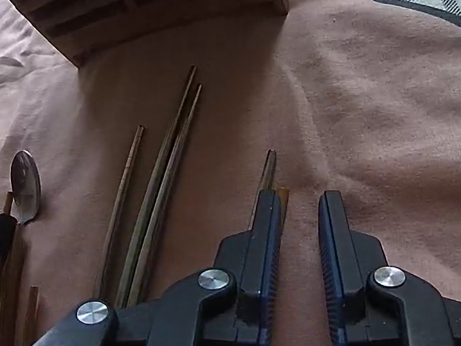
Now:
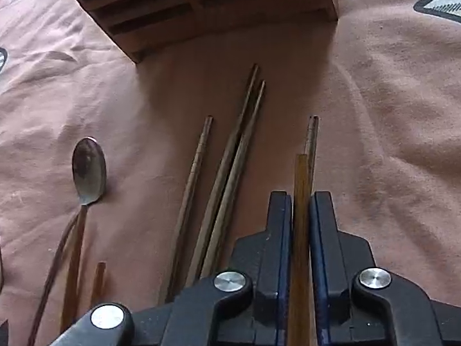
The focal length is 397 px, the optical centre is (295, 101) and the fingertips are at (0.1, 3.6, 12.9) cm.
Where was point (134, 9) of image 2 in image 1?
[69, 9]
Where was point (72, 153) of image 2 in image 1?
[11, 166]
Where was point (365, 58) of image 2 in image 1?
[314, 57]
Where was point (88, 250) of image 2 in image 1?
[23, 272]
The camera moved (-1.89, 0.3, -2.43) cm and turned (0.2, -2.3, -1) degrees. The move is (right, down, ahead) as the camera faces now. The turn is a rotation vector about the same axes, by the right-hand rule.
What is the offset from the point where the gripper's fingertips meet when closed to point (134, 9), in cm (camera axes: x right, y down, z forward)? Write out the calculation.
Match in image 1: (69, 9)
Lens distortion: too large to triangulate
Depth by eye ≈ 21.0 cm
Right of the camera ≈ -9.3 cm
Down from the camera ≈ -5.3 cm
From the fingertips = (right, down, depth) − fingertips = (-9.3, -5.3, 21.0) − (0.1, 3.6, 12.9) = (-9.4, -8.9, 8.1) cm
Would closing now pinch that exact spot? no
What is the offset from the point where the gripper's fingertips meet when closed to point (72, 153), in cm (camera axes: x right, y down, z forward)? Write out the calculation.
Match in image 1: (11, 166)
Lens distortion: too large to triangulate
Depth by eye ≈ 20.2 cm
Right of the camera ≈ -12.8 cm
Down from the camera ≈ 3.0 cm
From the fingertips = (right, down, depth) − fingertips = (-12.8, 3.0, 20.2) − (0.1, 3.6, 12.9) = (-12.9, -0.6, 7.3) cm
Would closing now pinch that exact spot? no
